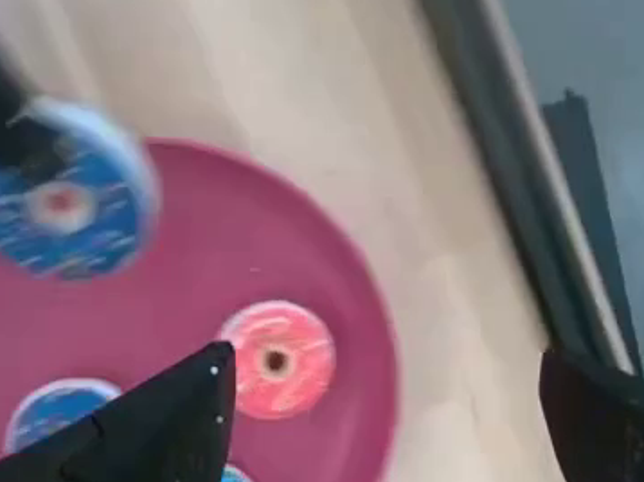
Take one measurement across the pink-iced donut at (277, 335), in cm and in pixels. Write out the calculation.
True size: about 4.7 cm
Opposite edges: (268, 302), (294, 414)
Apparent size = sqrt((294 - 268)^2 + (414 - 302)^2) = 115 px
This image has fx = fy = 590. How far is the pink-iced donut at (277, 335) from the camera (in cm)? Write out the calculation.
Depth = focal length * true size / apparent size = 590 * 4.7 / 115 = 24.1 cm
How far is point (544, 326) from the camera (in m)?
0.287
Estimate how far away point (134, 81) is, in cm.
25.1
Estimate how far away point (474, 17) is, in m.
0.259
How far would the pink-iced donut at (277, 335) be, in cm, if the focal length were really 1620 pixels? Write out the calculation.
Depth = focal length * true size / apparent size = 1620 * 4.7 / 115 = 66.2 cm
